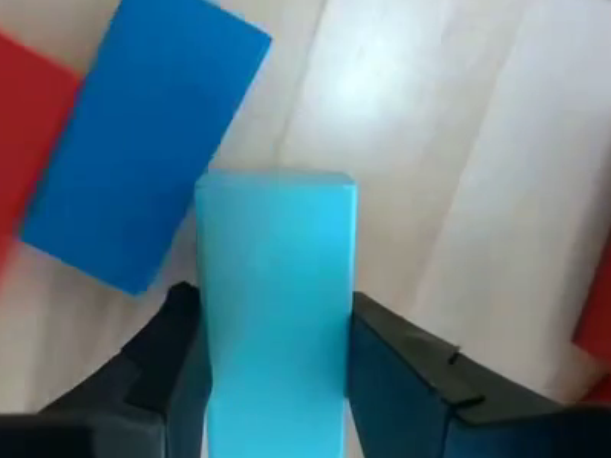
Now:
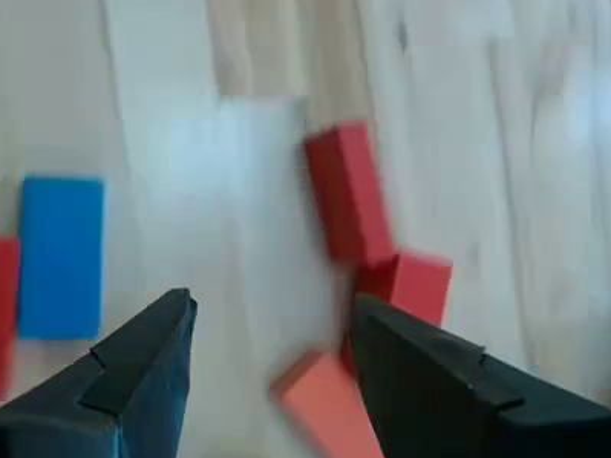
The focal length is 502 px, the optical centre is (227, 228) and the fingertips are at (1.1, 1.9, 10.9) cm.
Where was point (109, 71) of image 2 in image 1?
out of view
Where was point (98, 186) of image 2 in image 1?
[259, 39]
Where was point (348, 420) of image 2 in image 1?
out of view
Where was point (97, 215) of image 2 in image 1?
[234, 87]
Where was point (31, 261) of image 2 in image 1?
[87, 122]
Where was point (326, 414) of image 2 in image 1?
out of view
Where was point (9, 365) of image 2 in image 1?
out of view
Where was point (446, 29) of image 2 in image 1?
out of view
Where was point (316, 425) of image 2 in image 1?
out of view
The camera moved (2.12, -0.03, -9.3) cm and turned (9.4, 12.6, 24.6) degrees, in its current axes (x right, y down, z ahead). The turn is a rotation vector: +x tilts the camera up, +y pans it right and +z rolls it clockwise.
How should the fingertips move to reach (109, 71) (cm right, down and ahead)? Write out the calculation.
Match in image 1: out of view, so can't triangulate
Depth ≈ 20.7 cm
Right of the camera = (x − centre x) × depth ÷ focal length = (109 − 227) × 20.7 ÷ 502 = -4.9 cm
Down from the camera = (y − centre y) × depth ÷ focal length = (71 − 228) × 20.7 ÷ 502 = -6.5 cm
From the fingertips = (right, down, depth) − fingertips = (-4.9, -6.5, 20.7) − (1.1, 1.9, 10.9) = (-6.0, -8.4, 9.8) cm
If I closed now, would that point be between the fingertips? no
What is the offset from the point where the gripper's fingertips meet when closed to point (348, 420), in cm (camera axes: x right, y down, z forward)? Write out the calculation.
Match in image 1: out of view, so can't triangulate
Depth ≈ 22.3 cm
Right of the camera = (x − centre x) × depth ÷ focal length = (348 − 227) × 22.3 ÷ 502 = 5.4 cm
Down from the camera = (y − centre y) × depth ÷ focal length = (420 − 228) × 22.3 ÷ 502 = 8.5 cm
From the fingertips = (right, down, depth) − fingertips = (5.4, 8.5, 22.3) − (1.1, 1.9, 10.9) = (4.3, 6.6, 11.4) cm
If I closed now, would that point be between the fingertips? no
